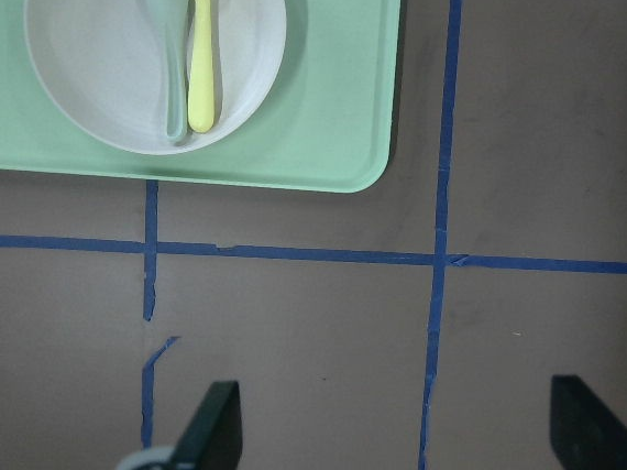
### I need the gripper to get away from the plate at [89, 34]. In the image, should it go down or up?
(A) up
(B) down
B

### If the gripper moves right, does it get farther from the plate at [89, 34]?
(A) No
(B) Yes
B

